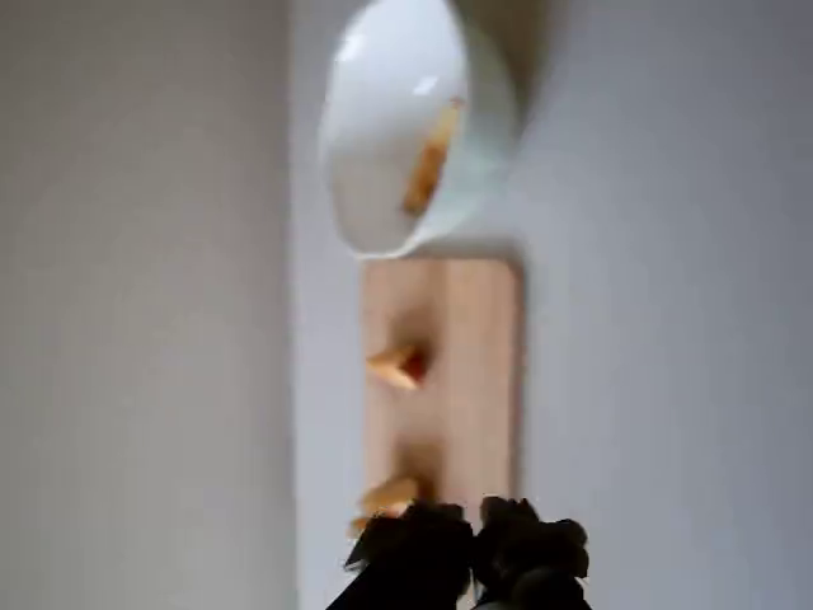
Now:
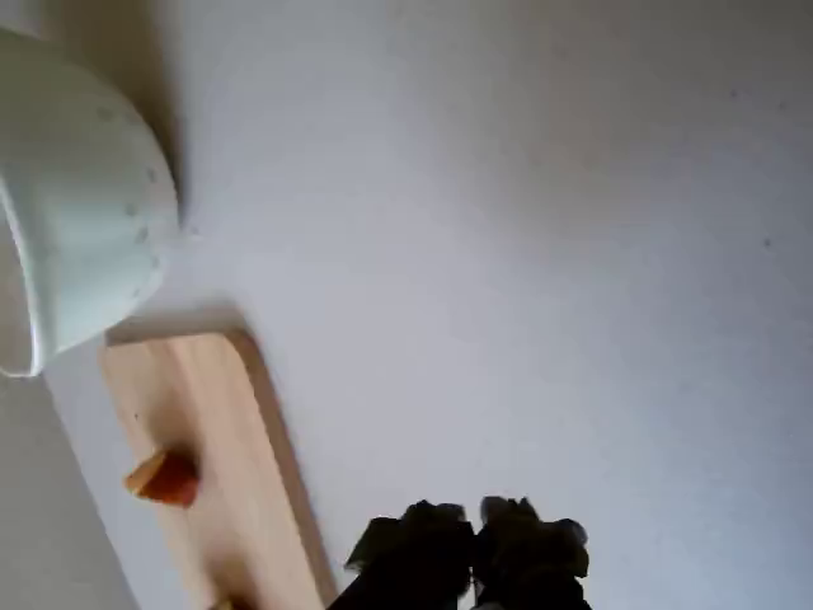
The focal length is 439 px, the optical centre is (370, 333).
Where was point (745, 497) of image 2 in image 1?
out of view
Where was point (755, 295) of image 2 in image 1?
out of view
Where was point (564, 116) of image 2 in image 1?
out of view
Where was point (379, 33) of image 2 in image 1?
out of view
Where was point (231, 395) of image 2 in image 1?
[490, 312]
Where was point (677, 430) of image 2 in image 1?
out of view
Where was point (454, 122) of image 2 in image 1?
out of view
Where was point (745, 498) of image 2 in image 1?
out of view
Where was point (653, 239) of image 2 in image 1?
out of view
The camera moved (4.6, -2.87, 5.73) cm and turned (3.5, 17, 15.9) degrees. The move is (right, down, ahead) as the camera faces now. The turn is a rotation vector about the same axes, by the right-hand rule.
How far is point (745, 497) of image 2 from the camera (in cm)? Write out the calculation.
Match in image 1: out of view, so can't triangulate
Estimated depth ≈ 8.7 cm
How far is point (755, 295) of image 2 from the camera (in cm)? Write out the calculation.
Match in image 1: out of view, so can't triangulate
Estimated depth ≈ 7.6 cm
